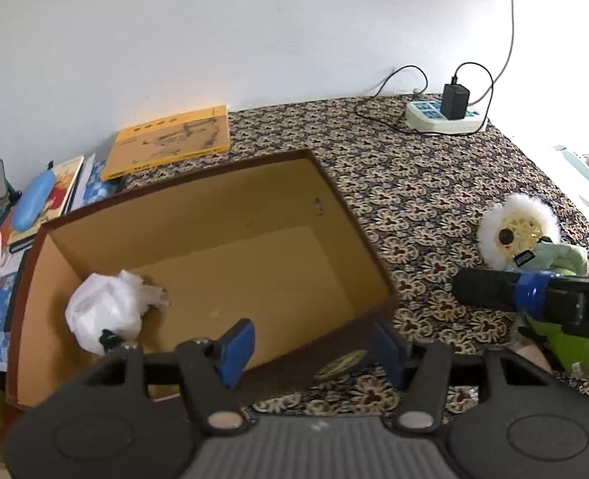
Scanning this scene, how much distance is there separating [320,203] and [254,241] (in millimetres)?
98

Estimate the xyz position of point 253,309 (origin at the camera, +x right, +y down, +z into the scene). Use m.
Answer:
(-0.044, 0.073, 0.335)

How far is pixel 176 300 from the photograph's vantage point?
0.34 m

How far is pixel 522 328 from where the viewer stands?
0.858ft

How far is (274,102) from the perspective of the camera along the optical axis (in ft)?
2.25

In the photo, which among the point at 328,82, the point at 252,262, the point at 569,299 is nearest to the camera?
the point at 569,299

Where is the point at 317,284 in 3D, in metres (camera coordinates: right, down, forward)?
(0.025, 0.049, 0.353)

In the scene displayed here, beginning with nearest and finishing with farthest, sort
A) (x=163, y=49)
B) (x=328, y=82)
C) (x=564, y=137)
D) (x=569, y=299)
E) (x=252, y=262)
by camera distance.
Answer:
(x=569, y=299), (x=252, y=262), (x=163, y=49), (x=328, y=82), (x=564, y=137)

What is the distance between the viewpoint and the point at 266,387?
8.80 inches

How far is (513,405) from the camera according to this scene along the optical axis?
5.4 cm

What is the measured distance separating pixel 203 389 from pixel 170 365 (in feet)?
0.08

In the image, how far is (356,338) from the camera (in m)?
0.21

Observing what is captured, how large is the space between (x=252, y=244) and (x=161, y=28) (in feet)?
1.61

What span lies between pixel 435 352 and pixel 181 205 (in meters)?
0.31

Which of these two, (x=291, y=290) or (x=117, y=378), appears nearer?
(x=117, y=378)

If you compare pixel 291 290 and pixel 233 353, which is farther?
pixel 291 290

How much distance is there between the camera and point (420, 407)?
61 mm

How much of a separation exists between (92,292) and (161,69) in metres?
0.51

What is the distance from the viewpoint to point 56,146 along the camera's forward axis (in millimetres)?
605

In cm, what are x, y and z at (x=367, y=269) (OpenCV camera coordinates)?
(5.7, 2.3, 25.1)

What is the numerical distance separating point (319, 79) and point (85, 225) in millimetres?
569

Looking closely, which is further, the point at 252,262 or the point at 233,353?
the point at 252,262

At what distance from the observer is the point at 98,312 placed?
0.870 ft
